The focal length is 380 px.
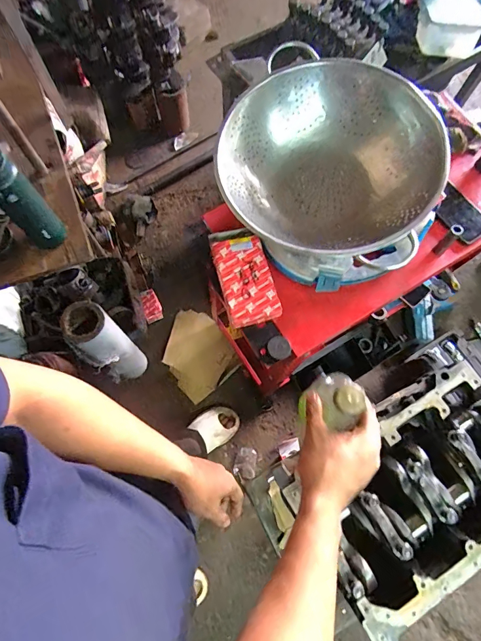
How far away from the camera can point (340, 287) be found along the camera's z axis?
67.9 centimetres

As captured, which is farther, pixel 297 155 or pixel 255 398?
pixel 255 398

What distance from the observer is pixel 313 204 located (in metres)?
0.687

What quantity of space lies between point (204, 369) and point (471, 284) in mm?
1081

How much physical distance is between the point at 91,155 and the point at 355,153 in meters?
1.021

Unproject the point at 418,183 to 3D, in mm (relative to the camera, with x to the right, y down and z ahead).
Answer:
(279, -215, 592)

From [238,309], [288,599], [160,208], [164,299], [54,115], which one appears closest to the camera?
[288,599]

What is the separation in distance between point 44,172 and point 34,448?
0.884m

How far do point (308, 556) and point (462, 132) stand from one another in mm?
874

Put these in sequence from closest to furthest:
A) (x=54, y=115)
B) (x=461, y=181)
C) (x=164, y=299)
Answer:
1. (x=461, y=181)
2. (x=54, y=115)
3. (x=164, y=299)

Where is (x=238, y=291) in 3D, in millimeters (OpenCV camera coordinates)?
(-4, -51, 661)

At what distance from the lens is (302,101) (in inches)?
26.47

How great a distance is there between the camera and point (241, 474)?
1.241 m

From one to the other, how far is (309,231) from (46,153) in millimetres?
797

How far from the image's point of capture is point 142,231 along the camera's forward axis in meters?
1.566

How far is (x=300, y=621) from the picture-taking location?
299mm

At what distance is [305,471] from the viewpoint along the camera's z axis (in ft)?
1.273

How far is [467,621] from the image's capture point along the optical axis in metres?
1.157

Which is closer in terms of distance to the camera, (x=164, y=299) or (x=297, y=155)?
(x=297, y=155)

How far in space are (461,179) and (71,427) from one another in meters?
0.874

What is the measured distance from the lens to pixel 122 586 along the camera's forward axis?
0.279 meters

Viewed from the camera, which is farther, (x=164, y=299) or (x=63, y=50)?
(x=63, y=50)

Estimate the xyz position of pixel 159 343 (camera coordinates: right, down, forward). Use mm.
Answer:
(-314, 90, 1465)
